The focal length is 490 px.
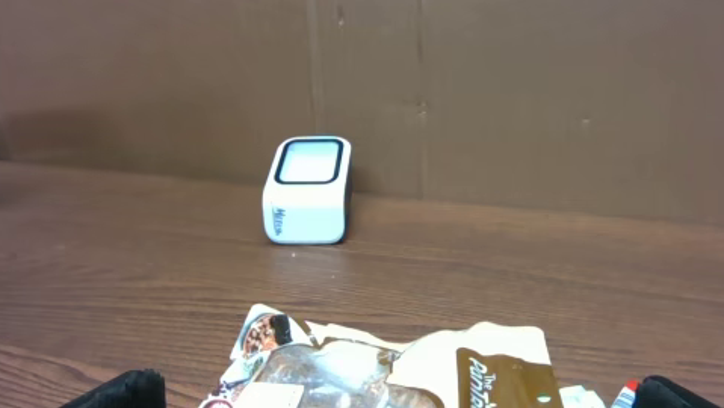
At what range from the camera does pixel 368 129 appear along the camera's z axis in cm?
64.7

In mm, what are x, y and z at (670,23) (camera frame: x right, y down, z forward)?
(314, -184, 477)

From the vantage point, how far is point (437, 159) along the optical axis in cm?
62.7

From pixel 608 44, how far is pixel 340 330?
0.406 metres

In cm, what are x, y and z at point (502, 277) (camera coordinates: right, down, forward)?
(13.7, 7.1, 46.6)

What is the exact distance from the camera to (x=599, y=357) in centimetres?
35.5

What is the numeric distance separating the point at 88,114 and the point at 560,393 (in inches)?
32.08

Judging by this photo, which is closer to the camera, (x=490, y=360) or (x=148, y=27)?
(x=490, y=360)

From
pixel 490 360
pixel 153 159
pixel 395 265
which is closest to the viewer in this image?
pixel 490 360

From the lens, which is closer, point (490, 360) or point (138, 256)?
point (490, 360)

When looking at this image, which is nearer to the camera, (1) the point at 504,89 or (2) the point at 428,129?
(1) the point at 504,89

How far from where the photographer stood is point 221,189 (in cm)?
72.4

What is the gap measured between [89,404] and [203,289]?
41.9 centimetres

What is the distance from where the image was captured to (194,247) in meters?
0.561

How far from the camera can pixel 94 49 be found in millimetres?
765

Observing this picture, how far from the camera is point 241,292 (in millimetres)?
470

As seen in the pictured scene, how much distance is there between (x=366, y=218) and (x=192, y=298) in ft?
0.737

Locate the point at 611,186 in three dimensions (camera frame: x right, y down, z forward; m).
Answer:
(0.296, -0.021, 0.559)

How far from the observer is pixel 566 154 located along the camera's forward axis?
565 mm

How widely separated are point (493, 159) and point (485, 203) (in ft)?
0.198

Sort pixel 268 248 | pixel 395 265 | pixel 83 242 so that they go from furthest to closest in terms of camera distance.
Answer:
pixel 83 242, pixel 268 248, pixel 395 265

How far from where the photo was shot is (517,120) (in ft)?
1.873

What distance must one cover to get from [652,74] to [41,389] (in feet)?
2.031
